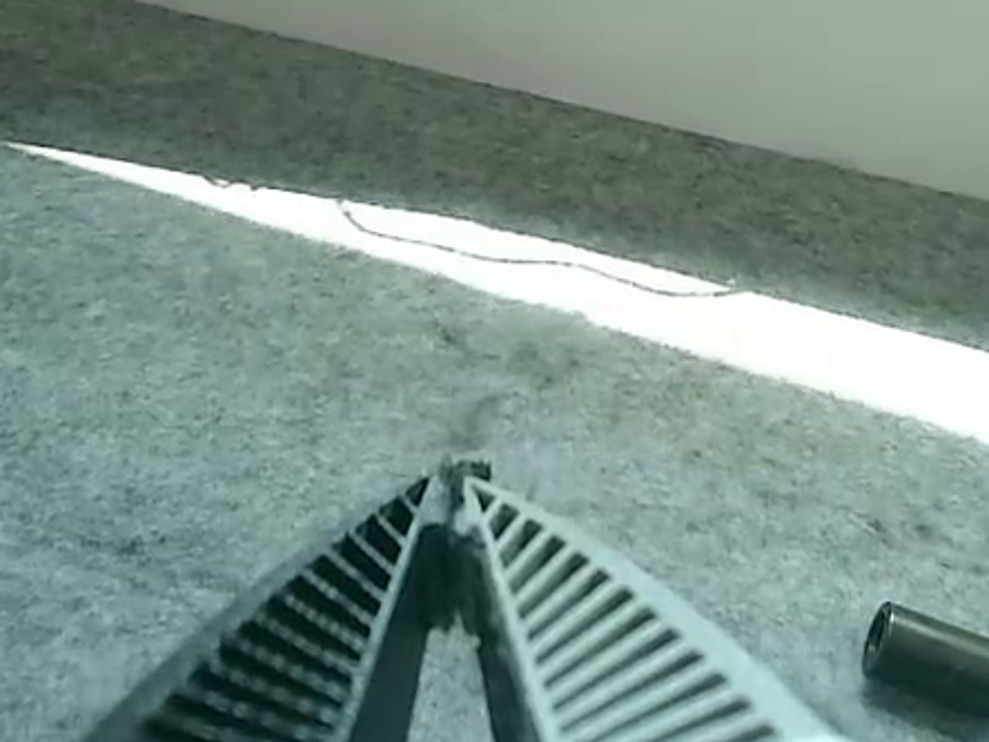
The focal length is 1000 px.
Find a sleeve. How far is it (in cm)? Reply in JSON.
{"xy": [947, 660], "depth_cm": 23.8}
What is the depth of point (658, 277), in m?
0.371
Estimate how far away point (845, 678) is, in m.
0.247
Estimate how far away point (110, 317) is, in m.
0.316
